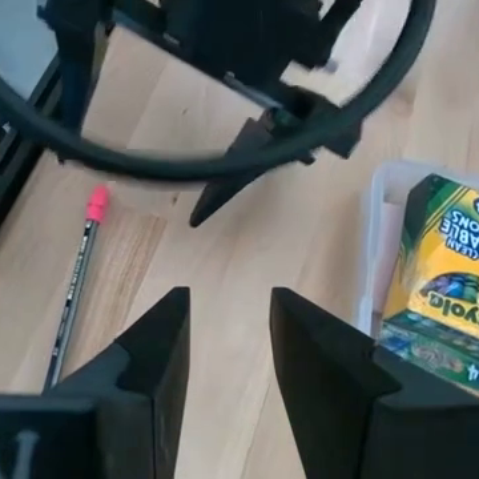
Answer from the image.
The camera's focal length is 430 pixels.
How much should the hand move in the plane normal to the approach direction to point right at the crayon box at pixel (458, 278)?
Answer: right 14.3 cm, down 5.1 cm
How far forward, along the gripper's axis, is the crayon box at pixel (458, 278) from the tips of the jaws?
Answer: about 12.6 cm
